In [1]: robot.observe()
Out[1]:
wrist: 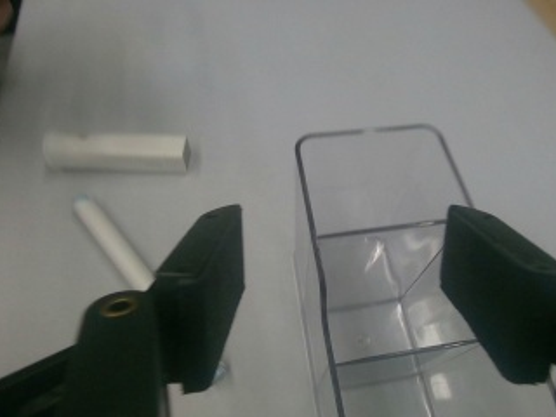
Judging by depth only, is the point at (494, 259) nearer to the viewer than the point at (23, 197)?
Yep.

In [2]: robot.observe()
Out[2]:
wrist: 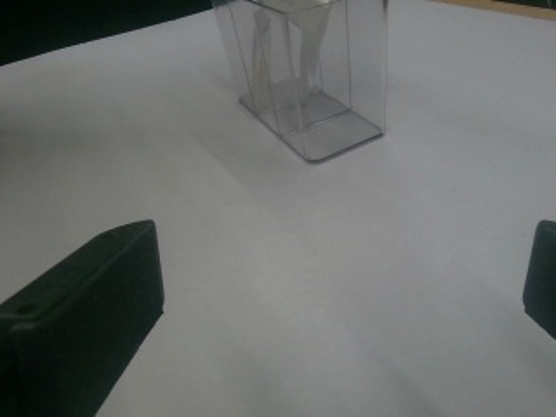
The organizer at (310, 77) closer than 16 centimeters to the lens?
Nope.

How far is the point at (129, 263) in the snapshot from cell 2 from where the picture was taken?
6.8 centimeters.

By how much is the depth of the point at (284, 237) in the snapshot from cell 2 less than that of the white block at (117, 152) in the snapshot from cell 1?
6.7 centimeters.

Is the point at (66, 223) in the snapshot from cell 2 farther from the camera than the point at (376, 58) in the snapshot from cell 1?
Nope.

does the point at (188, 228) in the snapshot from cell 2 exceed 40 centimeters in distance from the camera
Nope.

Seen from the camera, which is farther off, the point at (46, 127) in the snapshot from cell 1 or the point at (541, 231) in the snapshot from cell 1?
The point at (46, 127) in the snapshot from cell 1.

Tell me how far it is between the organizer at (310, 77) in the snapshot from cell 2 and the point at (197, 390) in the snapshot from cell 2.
15.3 centimeters.

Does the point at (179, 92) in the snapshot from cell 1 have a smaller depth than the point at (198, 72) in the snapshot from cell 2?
Yep.

